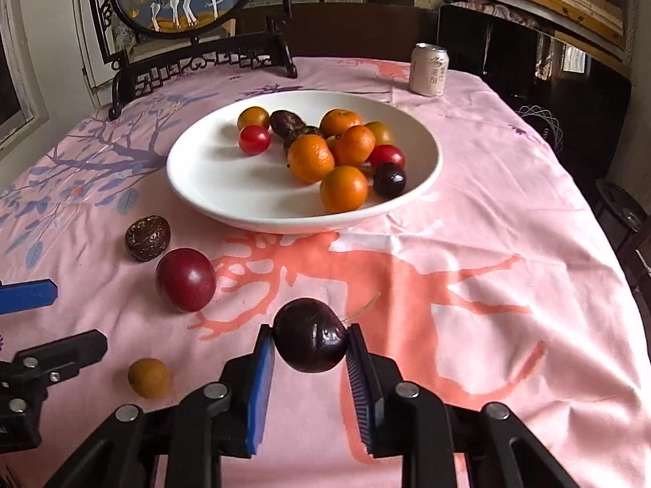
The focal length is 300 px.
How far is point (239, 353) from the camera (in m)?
0.165
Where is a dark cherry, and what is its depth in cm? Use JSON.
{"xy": [311, 341], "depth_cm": 10.8}
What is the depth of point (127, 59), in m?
0.446
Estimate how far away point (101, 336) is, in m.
0.122
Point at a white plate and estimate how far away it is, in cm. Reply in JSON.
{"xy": [217, 181], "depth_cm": 26.5}
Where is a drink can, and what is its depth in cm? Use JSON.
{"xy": [429, 69], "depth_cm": 40.4}
